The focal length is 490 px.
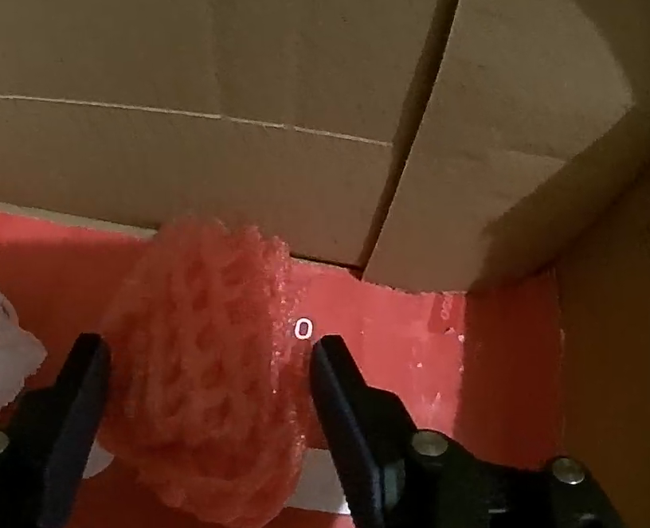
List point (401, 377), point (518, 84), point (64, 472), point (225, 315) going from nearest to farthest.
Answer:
point (64, 472) < point (518, 84) < point (225, 315) < point (401, 377)

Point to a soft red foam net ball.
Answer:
(203, 376)

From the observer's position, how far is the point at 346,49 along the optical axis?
0.095 metres

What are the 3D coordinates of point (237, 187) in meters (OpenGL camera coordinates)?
(-0.025, 0.023, -0.142)

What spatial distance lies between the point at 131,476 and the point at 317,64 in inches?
5.23

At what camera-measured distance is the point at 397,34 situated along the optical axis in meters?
0.090

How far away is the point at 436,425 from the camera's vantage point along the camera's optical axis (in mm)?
162

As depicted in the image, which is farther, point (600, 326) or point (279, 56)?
point (600, 326)

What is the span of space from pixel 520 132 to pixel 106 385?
4.59 inches

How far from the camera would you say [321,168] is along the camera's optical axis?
0.130 m

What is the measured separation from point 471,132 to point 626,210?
0.181 ft

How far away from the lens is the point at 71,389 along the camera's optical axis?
0.089m

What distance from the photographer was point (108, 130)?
124mm

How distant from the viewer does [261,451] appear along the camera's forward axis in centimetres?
11.5

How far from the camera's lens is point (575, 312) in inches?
5.69

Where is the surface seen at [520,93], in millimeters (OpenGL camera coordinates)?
(45, 35, -98)

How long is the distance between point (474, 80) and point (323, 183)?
0.177 ft

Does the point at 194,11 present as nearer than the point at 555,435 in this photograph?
Yes
